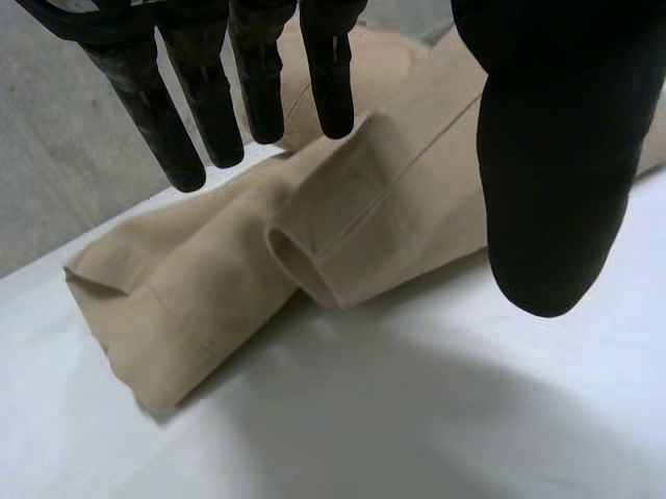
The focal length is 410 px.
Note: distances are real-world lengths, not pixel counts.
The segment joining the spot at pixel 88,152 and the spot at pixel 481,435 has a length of 64.1 centimetres.
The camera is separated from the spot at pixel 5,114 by 52.7 centimetres.
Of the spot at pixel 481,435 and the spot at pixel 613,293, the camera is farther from the spot at pixel 613,293.
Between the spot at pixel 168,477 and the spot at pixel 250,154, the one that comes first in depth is the spot at pixel 168,477.
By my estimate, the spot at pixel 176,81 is 64.2 centimetres from the camera.
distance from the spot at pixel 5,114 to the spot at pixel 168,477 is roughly 58.4 centimetres
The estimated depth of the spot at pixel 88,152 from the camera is 59.0 centimetres.
